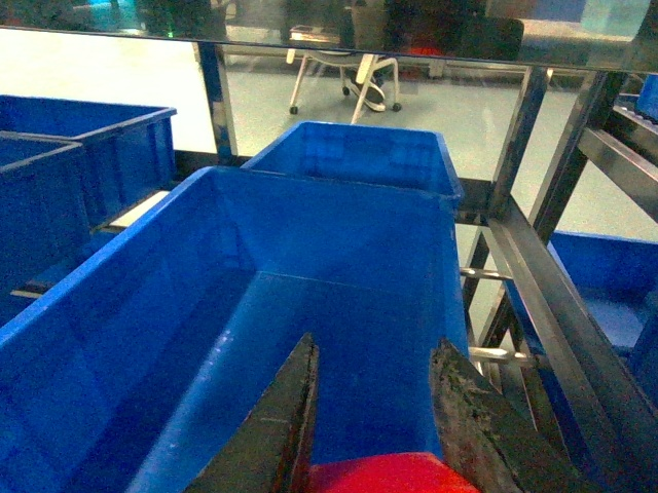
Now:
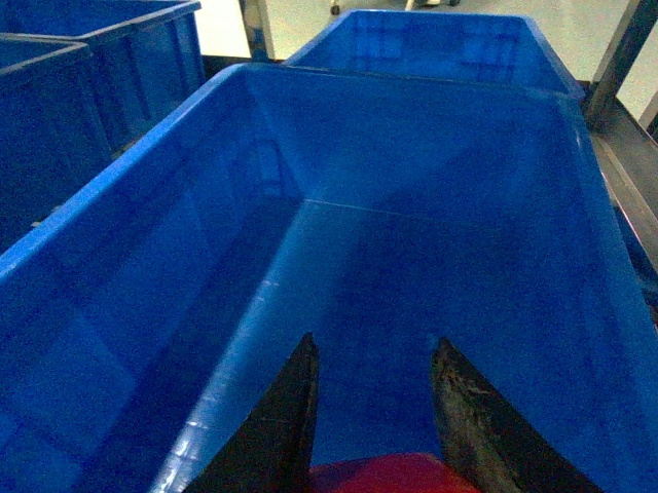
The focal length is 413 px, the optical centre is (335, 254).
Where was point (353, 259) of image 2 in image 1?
[295, 318]
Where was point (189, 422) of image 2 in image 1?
[155, 449]
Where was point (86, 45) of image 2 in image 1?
[81, 144]
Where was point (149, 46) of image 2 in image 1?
[131, 144]
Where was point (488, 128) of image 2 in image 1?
[396, 218]
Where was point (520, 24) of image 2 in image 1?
[433, 137]
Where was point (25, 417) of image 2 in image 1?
[33, 428]
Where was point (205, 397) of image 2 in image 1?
[168, 429]
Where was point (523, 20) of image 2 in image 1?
[435, 134]
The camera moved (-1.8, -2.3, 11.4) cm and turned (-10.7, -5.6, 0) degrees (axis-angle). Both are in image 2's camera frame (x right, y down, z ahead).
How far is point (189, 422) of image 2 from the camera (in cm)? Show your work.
Same point in image 1: (155, 449)
Lens distortion: small
Corrected for the turn = (155, 449) rotated by (10.7, 5.6, 0) degrees = (211, 356)
Disparity in y = 356 - 422 = -66 px
Pixels from centre = 356 - 254 = 102 px
Depth = (focal length * move down - pixels from centre * move ahead) / disparity = (413 * (-2.3) - 102 * 11.4) / (-66) = (-949.9 - 1162.8) / (-66) = -2112.7 / (-66) = 32.0 cm
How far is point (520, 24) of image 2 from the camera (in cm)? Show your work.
Same point in image 1: (433, 137)
Lens distortion: small
Corrected for the turn = (433, 137) rotated by (10.7, 5.6, 0) degrees = (486, 43)
Disparity in x = 486 - 520 = -34 px
Pixels from centre = 486 - 335 = 151 px
Depth = (focal length * move right - pixels from centre * move ahead) / disparity = (413 * (-1.8) - 151 * 11.4) / (-34) = (-743.4 - 1721.4) / (-34) = -2464.8 / (-34) = 72.5 cm
